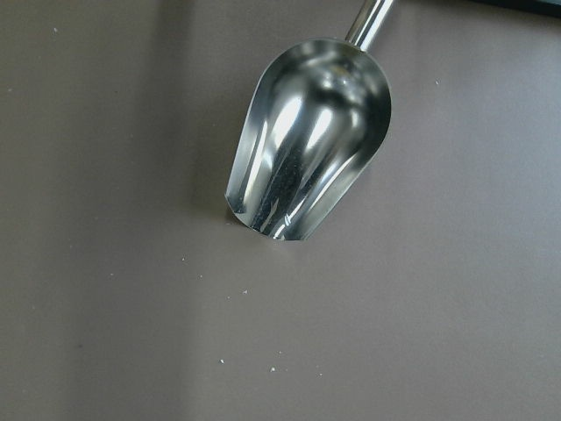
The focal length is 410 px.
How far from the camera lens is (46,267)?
0.30 meters

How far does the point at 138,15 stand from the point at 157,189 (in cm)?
13.5

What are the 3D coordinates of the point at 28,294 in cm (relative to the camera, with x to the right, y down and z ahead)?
(-18.8, 6.3, 30.1)

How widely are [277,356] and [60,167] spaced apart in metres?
0.22

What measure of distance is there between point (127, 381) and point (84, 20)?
0.28 m

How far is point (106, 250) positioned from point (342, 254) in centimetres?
18.0

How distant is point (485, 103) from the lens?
0.33 meters

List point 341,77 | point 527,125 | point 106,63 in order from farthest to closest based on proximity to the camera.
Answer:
point 527,125
point 106,63
point 341,77

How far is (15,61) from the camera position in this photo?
303 mm

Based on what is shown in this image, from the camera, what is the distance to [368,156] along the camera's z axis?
290mm

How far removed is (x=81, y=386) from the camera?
0.991 ft

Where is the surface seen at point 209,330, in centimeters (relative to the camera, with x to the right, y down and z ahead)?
(-5.5, 9.3, 31.0)

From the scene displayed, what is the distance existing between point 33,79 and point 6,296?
164mm

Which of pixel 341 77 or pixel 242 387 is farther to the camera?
pixel 242 387

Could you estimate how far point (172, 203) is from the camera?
1.018 ft

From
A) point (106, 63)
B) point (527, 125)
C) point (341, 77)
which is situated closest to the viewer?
point (341, 77)

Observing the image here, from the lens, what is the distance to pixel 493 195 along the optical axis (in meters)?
0.33

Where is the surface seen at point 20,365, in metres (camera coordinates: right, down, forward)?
(-0.194, 0.116, 0.299)

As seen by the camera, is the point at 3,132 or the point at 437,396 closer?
the point at 3,132

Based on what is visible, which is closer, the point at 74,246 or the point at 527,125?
the point at 74,246

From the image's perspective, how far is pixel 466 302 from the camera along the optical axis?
1.070ft

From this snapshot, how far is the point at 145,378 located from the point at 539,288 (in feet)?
1.05

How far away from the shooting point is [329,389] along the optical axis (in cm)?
31.6
